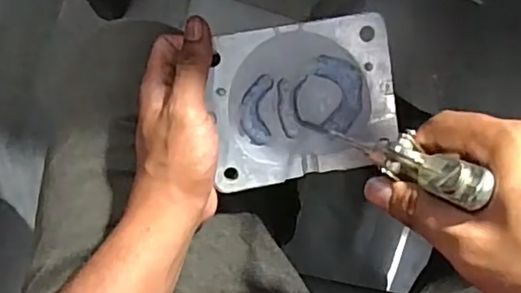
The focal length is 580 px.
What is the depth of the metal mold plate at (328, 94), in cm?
40.8
